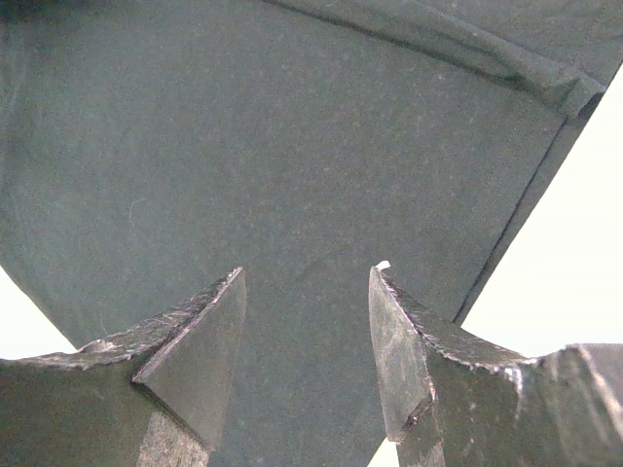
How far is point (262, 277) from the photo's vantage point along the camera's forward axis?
0.279 meters

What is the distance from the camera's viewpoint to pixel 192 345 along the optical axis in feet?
0.290

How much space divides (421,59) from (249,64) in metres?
0.129

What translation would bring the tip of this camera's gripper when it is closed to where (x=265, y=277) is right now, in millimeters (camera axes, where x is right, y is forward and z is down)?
(-34, 128, 15)

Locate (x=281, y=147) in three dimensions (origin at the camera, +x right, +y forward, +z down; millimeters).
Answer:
(-27, 279, -61)

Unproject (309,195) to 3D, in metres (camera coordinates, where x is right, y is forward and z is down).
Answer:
(-0.007, 0.269, -0.025)

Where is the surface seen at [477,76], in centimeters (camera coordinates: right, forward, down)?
(9.7, 23.3, -9.5)

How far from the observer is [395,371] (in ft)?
0.307

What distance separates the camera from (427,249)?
0.238 meters

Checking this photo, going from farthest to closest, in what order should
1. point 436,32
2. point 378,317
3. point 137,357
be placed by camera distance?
point 436,32
point 378,317
point 137,357

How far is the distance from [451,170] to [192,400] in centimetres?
20.0

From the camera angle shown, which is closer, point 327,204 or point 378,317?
point 378,317

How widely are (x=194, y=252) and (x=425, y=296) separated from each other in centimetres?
17.8

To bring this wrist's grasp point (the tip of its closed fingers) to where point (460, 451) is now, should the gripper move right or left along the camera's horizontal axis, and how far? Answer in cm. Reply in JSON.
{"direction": "right", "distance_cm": 2.7}

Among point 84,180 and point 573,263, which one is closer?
point 573,263

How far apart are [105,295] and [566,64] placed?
380 mm

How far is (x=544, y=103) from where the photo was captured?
0.721 ft

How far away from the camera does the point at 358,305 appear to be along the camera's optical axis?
0.252 meters

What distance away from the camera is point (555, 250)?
0.214m

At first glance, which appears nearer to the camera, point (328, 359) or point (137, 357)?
point (137, 357)

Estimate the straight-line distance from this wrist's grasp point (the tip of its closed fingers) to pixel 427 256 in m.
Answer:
0.115

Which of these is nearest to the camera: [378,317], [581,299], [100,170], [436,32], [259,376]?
[378,317]

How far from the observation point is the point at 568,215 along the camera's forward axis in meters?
0.213

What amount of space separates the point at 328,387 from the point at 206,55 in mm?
271

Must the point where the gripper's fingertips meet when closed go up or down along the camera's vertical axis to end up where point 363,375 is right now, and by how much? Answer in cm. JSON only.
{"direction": "down", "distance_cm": 7.5}

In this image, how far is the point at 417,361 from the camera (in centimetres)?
7.3

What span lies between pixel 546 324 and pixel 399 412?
166 millimetres
